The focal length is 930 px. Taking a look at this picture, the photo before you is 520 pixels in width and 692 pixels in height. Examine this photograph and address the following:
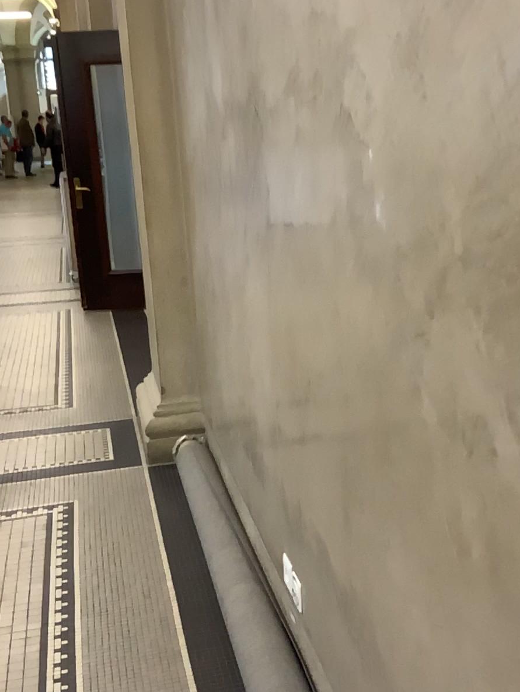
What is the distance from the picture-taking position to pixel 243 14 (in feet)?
7.69

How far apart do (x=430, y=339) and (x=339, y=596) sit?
2.85 ft

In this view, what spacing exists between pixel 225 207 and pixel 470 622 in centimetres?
192

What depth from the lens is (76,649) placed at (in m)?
2.79

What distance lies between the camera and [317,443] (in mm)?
2029

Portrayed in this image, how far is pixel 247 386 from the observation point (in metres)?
2.81

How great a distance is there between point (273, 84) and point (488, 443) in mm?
1222

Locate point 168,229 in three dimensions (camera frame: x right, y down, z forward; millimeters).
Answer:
(-410, -527, 4252)

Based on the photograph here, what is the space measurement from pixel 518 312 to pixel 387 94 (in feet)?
1.60

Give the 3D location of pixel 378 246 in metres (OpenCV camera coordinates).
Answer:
(0.19, -0.16, 1.48)

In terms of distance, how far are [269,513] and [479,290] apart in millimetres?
1682

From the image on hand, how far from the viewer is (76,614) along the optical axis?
2992 mm

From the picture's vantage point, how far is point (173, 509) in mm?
3755

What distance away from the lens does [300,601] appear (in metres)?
2.39

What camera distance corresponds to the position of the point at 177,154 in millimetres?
3758

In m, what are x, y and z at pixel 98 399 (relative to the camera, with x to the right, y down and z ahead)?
(-0.85, 0.29, 5.02)

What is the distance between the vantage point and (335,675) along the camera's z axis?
2115mm
